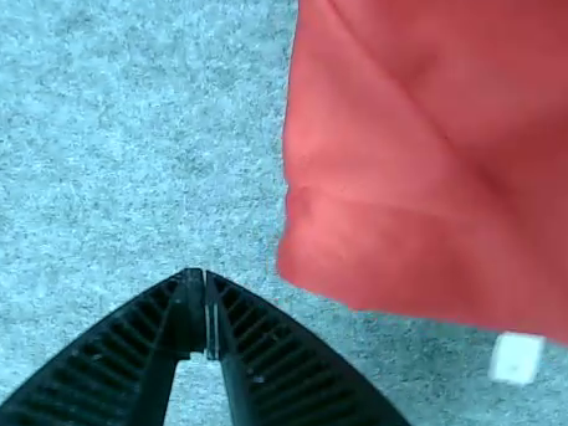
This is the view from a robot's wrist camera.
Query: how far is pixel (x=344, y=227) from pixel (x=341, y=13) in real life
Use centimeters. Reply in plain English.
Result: Straight line: 6.7 centimetres.
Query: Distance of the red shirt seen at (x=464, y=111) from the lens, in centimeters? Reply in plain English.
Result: Somewhere near 17.3 centimetres.
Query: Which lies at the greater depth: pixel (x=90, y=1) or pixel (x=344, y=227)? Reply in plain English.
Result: Pixel (x=344, y=227) is farther.
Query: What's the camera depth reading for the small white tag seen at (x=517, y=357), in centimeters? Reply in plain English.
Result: 24.7 centimetres or so.
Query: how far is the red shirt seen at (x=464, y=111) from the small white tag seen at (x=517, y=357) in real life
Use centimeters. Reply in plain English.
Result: Straight line: 12.3 centimetres.
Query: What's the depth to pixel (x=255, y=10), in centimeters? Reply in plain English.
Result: The depth is 16.2 centimetres.
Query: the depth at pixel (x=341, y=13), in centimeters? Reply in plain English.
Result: Its depth is about 15.9 centimetres.
